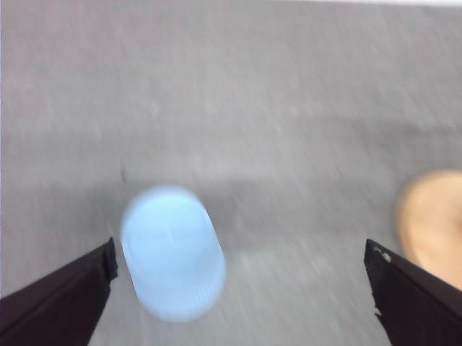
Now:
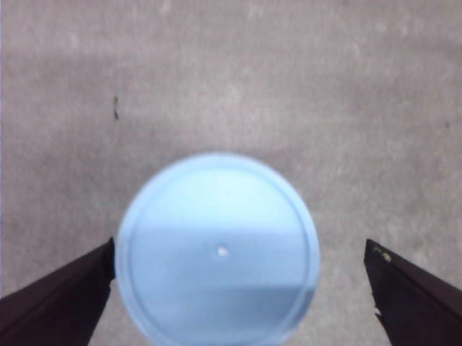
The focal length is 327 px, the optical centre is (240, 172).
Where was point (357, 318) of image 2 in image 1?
[280, 302]
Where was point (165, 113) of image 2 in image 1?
[155, 177]
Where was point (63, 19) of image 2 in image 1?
[91, 123]
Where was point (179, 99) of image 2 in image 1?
[164, 168]
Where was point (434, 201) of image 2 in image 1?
[331, 224]
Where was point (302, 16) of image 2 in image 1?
[243, 110]
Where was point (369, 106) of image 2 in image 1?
[288, 165]
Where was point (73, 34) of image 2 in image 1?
[98, 132]
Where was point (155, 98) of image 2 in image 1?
[149, 168]
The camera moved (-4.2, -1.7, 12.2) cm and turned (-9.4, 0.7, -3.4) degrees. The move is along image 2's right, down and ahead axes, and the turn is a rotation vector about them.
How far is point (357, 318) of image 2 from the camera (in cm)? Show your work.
Match in image 1: (280, 302)
Lens distortion: small
With the camera's turn undone = (280, 302) rotated by (9.4, -0.7, 3.4) degrees = (268, 245)
Parallax in x = 268 − 357 = -89 px
Pixels from centre = 268 − 240 = 28 px
Depth = (focal length × move right − pixels from centre × move ahead) ÷ parallax = (327 × (-4.2) − 28 × 12.2) ÷ (-89) = (-1373.4 − 341.6) ÷ (-89) = -1715 ÷ (-89) = 19.3 cm
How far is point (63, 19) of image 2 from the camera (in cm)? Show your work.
Match in image 1: (91, 123)
Lens distortion: small
With the camera's turn undone = (91, 123) rotated by (9.4, -0.7, 3.4) degrees = (85, 56)
Parallax in y = 56 − 19 = 37 px
Pixels from centre = 56 − 172 = -116 px
Depth = (focal length × move down − pixels from centre × move ahead) ÷ parallax = (327 × (-1.7) − (-116) × 12.2) ÷ 37 = (-555.9 − (-1415.2)) ÷ 37 = 859.3 ÷ 37 = 23.2 cm
